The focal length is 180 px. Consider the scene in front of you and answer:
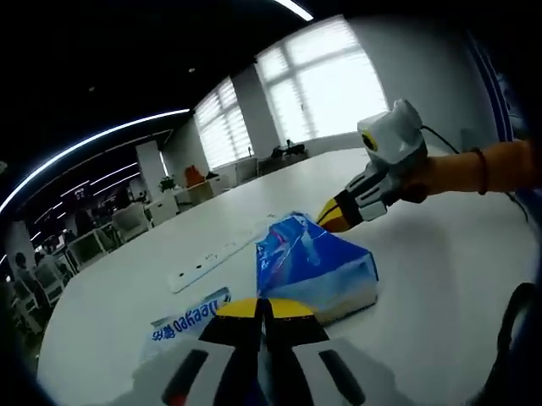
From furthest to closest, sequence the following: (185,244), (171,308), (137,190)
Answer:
(137,190) → (185,244) → (171,308)

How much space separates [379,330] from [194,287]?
23.8 cm

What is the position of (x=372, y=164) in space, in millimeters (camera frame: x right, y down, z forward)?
(144, -69, 214)

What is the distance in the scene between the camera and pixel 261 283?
0.133m

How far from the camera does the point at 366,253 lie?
12.6 centimetres

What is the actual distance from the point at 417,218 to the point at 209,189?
3037 millimetres

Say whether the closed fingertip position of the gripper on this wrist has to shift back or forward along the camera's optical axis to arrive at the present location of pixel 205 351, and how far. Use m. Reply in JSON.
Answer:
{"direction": "back", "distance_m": 0.074}

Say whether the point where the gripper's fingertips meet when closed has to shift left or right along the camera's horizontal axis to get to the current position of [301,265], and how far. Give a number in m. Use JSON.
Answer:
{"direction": "right", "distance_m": 0.028}

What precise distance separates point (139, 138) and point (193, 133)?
1.644 m

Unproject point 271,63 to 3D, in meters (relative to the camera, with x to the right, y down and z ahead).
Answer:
(0.039, -2.399, 2.129)

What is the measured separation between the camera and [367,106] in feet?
5.370

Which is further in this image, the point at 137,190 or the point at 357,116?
the point at 137,190

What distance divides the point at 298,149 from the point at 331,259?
226.3 centimetres

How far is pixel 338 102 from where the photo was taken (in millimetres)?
1856

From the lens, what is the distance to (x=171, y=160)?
16.360ft

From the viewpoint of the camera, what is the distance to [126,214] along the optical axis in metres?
1.755

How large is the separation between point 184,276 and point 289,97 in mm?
2742

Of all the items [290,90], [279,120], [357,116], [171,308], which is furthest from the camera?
[279,120]

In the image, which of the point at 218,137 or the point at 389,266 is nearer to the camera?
the point at 389,266

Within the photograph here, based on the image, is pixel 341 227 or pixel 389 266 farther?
pixel 341 227

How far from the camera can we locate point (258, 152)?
3.001 metres

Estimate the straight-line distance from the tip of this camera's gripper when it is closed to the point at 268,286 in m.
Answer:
0.006

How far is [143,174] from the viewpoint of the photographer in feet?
13.555

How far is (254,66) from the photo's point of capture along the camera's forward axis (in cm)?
226.5

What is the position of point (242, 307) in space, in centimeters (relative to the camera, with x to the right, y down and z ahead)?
(-1.5, 5.4, 9.3)

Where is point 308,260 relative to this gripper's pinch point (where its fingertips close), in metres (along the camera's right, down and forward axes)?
(0.034, -0.013, 0.012)

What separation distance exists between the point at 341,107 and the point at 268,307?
8.008ft
